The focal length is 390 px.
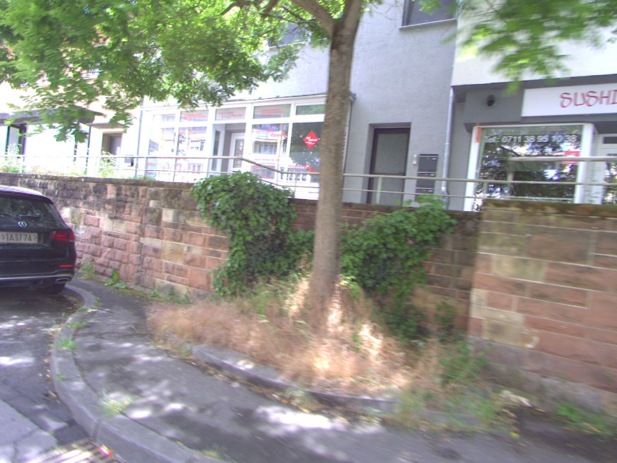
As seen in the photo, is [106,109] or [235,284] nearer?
[106,109]

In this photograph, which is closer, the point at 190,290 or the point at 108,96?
the point at 108,96

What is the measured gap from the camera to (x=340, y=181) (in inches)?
184

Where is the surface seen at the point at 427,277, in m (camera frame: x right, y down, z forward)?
(1.69, 0.63, 5.55)

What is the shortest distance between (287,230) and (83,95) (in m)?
3.95

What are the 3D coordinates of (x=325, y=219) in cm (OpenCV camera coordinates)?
(20, -14, 466)

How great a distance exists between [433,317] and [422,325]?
19cm

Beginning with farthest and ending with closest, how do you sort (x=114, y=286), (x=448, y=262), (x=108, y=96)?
(x=114, y=286) → (x=448, y=262) → (x=108, y=96)

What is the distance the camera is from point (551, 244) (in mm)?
3702

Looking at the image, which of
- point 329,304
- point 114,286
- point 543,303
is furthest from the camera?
point 114,286

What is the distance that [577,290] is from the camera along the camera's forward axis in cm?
360

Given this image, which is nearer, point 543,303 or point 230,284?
point 543,303

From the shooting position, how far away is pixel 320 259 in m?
4.66

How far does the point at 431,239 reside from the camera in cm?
532

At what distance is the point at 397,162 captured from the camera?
947 centimetres

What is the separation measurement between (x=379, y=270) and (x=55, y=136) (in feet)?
13.9

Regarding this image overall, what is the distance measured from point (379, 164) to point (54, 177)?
24.3ft

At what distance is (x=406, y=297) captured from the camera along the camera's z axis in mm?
5660

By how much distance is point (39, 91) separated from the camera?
329 centimetres

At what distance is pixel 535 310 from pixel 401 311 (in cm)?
202

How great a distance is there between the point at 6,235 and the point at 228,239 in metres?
2.92

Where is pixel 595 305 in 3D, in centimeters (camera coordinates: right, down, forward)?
(257, 64, 353)

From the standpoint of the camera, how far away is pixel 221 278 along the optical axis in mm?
5660
